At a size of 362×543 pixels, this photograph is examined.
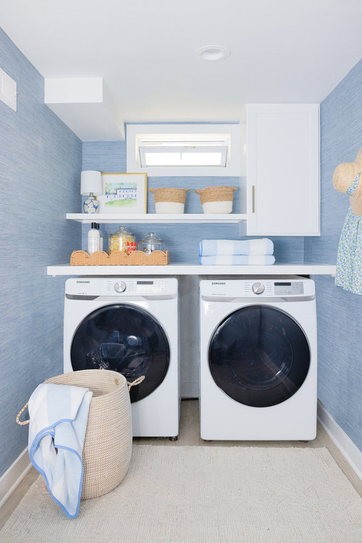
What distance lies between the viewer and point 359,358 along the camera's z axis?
1875 mm

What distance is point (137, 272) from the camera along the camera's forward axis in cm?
215

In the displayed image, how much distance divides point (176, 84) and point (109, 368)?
170 cm

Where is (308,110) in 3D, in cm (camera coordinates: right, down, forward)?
(83, -105, 238)

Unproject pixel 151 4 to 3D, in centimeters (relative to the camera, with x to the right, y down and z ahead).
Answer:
(-12, -107, 145)

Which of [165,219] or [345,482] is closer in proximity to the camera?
[345,482]

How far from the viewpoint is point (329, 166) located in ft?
7.41

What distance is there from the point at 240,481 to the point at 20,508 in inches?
39.3

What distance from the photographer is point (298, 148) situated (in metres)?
2.36

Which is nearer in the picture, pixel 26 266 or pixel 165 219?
pixel 26 266

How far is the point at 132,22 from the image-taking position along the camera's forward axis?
1567 millimetres

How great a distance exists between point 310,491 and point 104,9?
2271 mm

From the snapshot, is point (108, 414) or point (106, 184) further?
point (106, 184)

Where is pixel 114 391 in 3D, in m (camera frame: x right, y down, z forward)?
(-0.31, 0.56, 1.71)

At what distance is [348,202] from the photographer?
6.52 feet

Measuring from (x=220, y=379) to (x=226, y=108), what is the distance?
71.0 inches

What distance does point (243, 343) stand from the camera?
6.59ft

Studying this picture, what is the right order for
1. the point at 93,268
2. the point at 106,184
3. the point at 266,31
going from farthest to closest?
the point at 106,184 → the point at 93,268 → the point at 266,31

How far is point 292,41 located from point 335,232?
105 cm

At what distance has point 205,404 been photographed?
206cm

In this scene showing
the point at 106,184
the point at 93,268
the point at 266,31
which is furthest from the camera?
the point at 106,184

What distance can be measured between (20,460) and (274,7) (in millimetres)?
2340

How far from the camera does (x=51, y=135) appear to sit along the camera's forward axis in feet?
7.25
